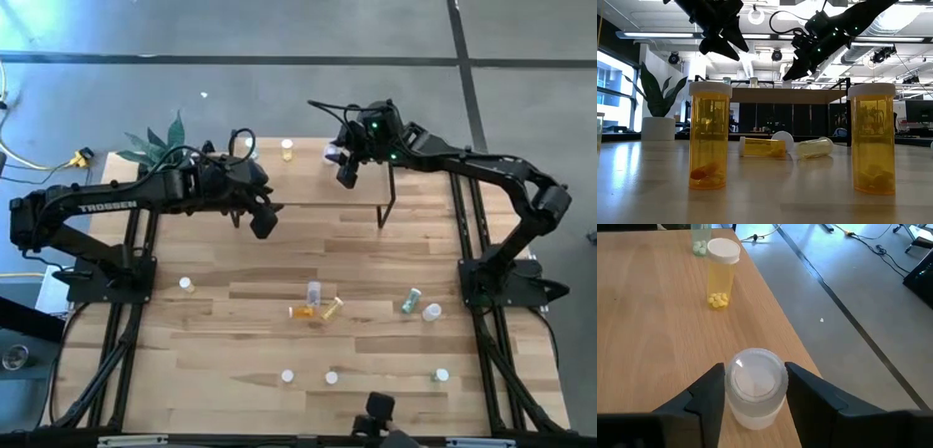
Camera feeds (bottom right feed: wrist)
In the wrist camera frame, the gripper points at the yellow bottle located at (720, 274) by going up.
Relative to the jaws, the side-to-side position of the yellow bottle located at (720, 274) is 2.5 centimeters to the left.
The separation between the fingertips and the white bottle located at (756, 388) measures 1.3 centimeters.
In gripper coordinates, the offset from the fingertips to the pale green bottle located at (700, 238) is 5.6 centimeters to the left, 8.1 centimeters up and 16.7 centimeters forward.
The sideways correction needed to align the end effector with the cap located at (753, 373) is 0.3 centimeters to the left.
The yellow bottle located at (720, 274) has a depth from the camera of 16.9 centimeters.
